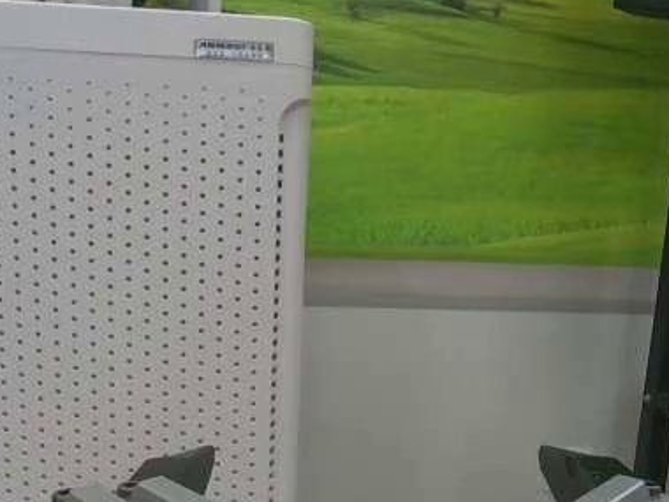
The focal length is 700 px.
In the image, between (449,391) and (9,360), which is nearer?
(9,360)

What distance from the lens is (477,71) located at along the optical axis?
3.777 ft

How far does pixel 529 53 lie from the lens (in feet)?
3.779

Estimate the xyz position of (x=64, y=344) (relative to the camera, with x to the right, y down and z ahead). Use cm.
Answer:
(-25.1, 8.7, 64.2)

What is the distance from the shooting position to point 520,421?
1227 mm

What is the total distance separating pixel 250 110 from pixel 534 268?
0.721 metres

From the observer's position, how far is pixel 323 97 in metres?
1.117

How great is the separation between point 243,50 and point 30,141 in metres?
0.204

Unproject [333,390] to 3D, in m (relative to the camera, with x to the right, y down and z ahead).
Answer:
(-0.001, 0.244, 1.202)

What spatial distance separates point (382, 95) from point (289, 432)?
64.9 cm

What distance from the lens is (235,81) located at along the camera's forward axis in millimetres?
626

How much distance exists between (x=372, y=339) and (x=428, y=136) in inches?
13.95

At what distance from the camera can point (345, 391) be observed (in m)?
1.204

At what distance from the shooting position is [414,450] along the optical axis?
1223 millimetres

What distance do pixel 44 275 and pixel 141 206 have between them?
0.109m

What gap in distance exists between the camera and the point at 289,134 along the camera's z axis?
0.641 metres

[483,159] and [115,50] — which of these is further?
[483,159]

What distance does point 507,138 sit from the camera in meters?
1.166

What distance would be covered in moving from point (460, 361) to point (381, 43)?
0.553 metres

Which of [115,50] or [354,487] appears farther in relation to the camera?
[354,487]

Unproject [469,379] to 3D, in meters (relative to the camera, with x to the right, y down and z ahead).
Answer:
(0.238, 0.228, 1.212)
